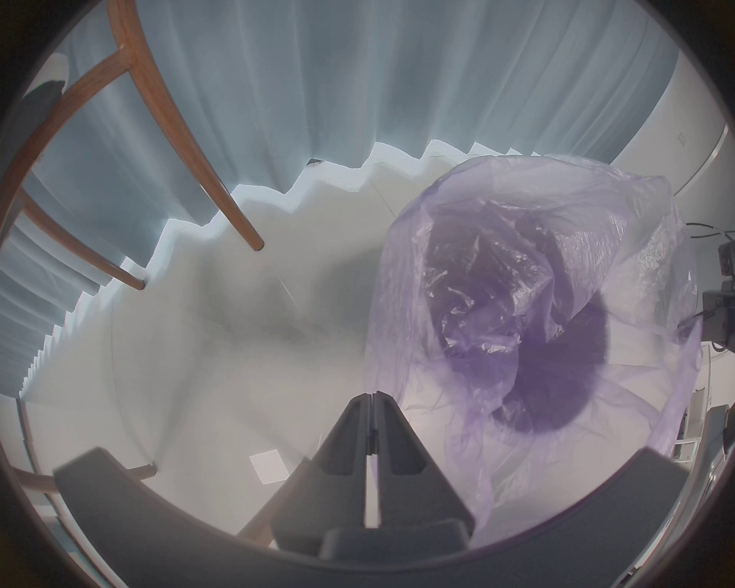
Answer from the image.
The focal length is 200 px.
farthest of the spot at pixel 359,230 and the spot at pixel 330,389: the spot at pixel 359,230
range to the spot at pixel 357,306: 35.7 cm
depth reading for the spot at pixel 372,266: 38.7 cm
depth to the spot at pixel 217,287: 35.1 cm
distance camera to the spot at pixel 327,148: 39.6 cm
